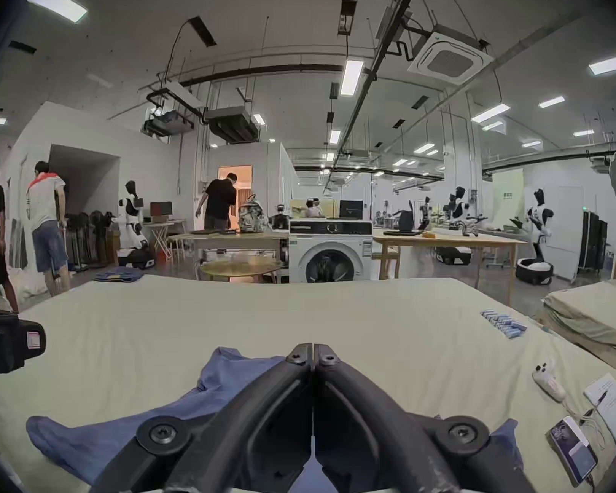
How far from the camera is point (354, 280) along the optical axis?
61.13 inches

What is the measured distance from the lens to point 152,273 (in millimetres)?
2953

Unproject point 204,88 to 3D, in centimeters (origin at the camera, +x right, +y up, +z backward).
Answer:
(-307.4, 464.4, -480.6)

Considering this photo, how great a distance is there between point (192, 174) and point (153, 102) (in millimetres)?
2391

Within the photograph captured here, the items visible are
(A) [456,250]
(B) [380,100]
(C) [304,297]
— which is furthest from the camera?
(B) [380,100]

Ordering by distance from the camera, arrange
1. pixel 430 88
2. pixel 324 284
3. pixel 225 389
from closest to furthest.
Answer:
pixel 225 389, pixel 324 284, pixel 430 88

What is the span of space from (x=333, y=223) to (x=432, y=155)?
342.10 inches

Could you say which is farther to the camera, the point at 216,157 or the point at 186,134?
the point at 216,157

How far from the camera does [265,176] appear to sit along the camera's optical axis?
6262 mm

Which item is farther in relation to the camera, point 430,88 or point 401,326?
point 430,88

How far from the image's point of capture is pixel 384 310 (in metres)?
0.707

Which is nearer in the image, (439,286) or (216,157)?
(439,286)

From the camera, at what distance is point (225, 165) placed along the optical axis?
6195 mm

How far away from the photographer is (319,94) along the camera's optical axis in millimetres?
6493

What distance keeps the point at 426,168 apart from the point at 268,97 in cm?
702.1

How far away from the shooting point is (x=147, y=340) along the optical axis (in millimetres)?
460

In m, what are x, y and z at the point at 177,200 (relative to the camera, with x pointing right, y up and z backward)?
(-3.802, 1.344, -5.521)

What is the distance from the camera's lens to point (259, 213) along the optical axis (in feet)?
5.748

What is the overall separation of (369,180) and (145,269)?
26.209 feet

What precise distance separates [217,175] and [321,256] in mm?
6033

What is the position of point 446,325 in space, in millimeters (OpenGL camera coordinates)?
(438, -249, -561)

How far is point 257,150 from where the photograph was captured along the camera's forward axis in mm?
6150

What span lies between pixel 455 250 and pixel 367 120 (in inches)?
286.64
